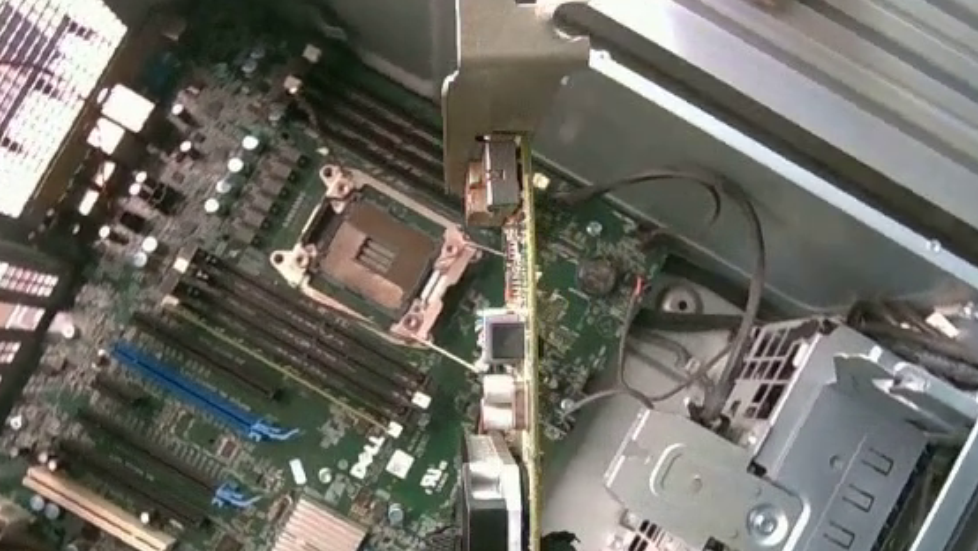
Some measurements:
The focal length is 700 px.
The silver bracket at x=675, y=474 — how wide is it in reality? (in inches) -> 1.9 in
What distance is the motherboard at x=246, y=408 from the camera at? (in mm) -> 387 mm
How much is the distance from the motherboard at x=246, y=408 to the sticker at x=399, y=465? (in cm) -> 9.1 cm
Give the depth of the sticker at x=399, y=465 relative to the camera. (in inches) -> 15.3 in
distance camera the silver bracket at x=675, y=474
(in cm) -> 31.1 cm
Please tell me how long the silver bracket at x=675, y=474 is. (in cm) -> 8.7 cm
